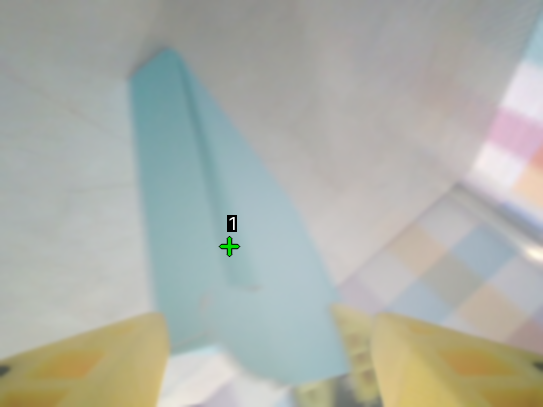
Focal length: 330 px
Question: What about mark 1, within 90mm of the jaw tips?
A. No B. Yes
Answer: B

